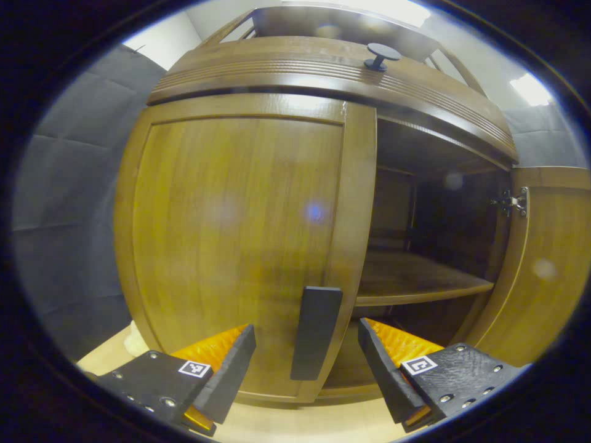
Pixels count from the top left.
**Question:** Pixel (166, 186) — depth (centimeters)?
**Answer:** 12.5 centimeters

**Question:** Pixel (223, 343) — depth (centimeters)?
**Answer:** 9.2 centimeters

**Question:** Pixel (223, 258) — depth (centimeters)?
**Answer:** 13.4 centimeters

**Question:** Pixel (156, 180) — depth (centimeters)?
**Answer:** 12.4 centimeters

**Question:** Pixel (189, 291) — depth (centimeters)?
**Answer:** 13.6 centimeters

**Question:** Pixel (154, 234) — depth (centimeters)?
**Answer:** 12.8 centimeters

